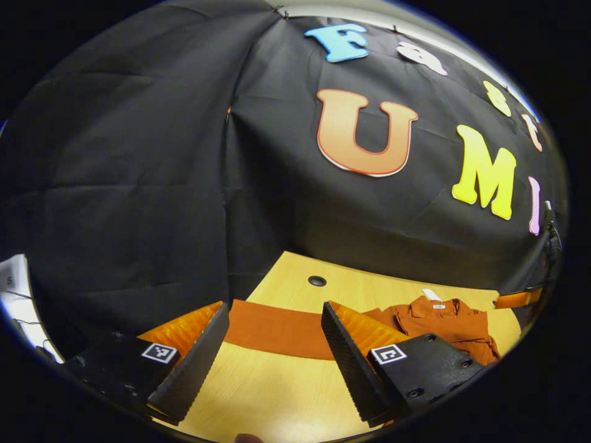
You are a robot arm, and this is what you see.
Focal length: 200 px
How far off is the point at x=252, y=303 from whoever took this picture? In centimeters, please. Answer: Depth: 37.0 cm.
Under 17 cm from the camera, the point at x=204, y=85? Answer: No
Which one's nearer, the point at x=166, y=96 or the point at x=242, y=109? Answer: The point at x=166, y=96 is nearer.
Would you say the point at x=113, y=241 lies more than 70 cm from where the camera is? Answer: No
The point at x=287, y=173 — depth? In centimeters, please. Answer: I'd say 55.0 cm.
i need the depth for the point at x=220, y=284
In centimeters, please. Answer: That's 62.2 cm.
